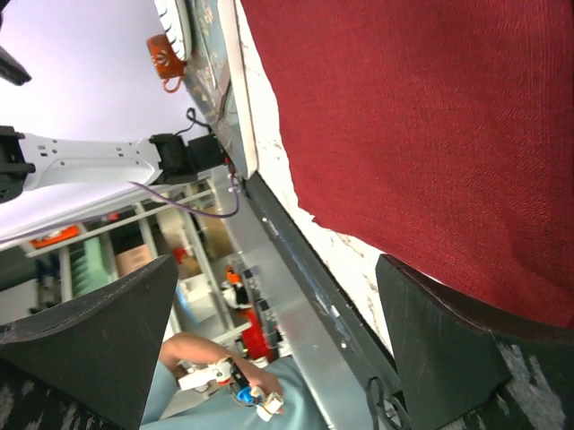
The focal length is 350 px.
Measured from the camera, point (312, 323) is 56.7 cm away.
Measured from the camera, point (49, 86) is 72.2 cm away.
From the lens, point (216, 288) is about 238.7 cm away.
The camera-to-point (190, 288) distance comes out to 236.6 cm.
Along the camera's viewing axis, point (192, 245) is 269.2 cm out.
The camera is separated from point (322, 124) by 26.8 cm.
